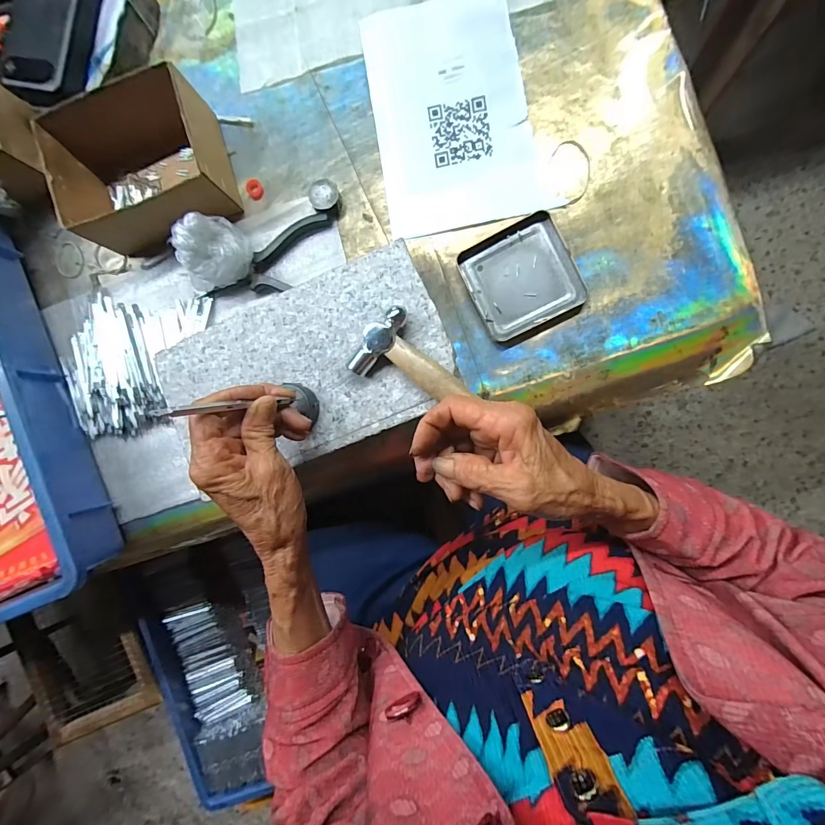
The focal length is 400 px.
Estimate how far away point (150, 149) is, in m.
0.362
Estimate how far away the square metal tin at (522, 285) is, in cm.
37.8
